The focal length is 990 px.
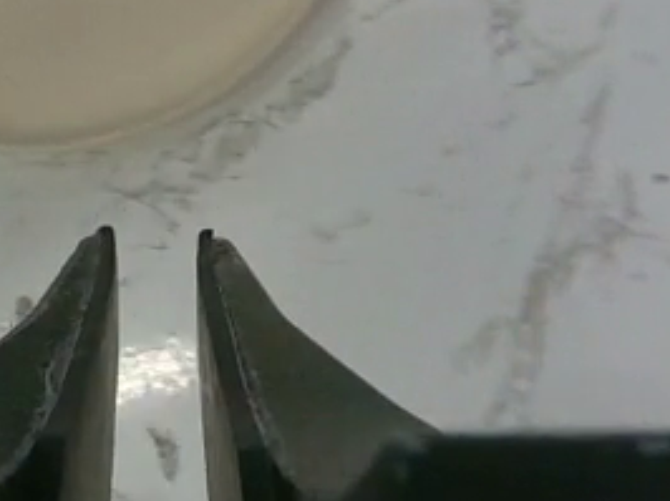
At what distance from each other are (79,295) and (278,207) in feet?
0.65

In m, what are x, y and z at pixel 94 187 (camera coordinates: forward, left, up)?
(0.314, 0.078, 0.020)

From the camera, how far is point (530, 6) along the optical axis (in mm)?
330

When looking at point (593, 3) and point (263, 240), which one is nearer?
point (263, 240)

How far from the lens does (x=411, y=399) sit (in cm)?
30.0

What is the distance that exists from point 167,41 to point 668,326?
0.18m

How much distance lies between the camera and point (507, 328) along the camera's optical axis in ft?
1.00

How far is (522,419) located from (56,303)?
207 mm

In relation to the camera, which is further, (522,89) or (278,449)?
(522,89)

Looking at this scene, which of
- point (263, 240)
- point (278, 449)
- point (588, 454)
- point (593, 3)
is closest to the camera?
point (588, 454)

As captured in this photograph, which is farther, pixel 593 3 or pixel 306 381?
pixel 593 3

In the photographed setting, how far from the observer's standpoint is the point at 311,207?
1.027ft

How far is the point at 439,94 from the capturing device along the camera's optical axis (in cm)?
32.3

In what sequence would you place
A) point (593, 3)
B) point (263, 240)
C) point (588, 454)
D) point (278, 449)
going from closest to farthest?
point (588, 454)
point (278, 449)
point (263, 240)
point (593, 3)

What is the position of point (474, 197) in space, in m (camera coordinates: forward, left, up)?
(0.315, -0.042, 0.017)

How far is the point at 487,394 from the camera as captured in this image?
300 mm

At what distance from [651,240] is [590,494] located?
288mm

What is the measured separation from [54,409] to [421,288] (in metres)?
0.23

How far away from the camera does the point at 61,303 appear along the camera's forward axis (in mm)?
114

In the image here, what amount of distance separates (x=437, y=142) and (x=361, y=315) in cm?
6.1

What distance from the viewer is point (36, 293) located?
30.5 cm

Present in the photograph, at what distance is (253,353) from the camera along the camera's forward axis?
0.10m

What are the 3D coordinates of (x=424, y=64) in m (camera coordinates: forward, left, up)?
(0.325, -0.029, 0.061)
